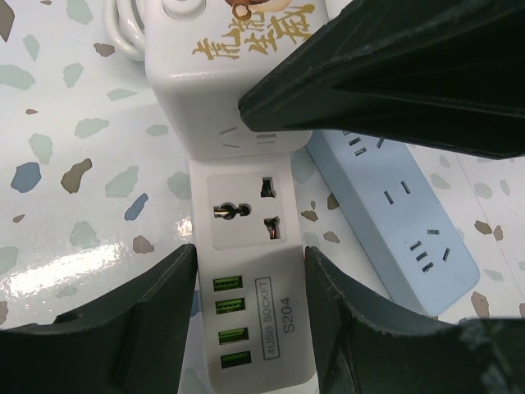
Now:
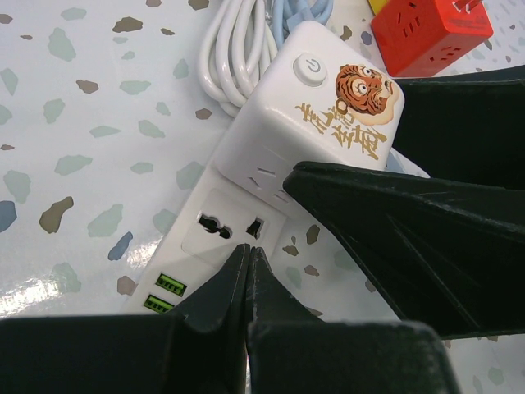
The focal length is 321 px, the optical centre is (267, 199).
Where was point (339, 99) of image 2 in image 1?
moved
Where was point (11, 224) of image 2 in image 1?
[36, 184]
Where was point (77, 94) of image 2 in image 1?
[95, 58]
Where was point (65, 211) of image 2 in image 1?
[84, 172]
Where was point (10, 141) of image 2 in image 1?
[33, 106]
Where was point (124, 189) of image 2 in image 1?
[139, 151]
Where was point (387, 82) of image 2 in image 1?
moved
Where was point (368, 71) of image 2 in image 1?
moved
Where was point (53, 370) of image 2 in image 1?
on the gripper
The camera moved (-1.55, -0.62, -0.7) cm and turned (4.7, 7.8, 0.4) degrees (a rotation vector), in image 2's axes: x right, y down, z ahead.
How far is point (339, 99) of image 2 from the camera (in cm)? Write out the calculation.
In image 1: it moved, so can't triangulate
Depth ≈ 11.9 cm
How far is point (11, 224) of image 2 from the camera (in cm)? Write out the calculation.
In image 1: (36, 184)
Lens distortion: small
Corrected for the turn = (36, 184) rotated by (-4.7, -7.8, -0.4) degrees = (-38, 212)
Disparity in x = -38 - 11 = -49 px
Pixels from centre = -38 - 267 = -305 px
Depth = (focal length × move right - pixels from centre × move ahead) / disparity = (321 × (-1.55) - (-305) × (-0.7)) / (-49) = (-497.55 - 213.5) / (-49) = -711.05 / (-49) = 14.5 cm
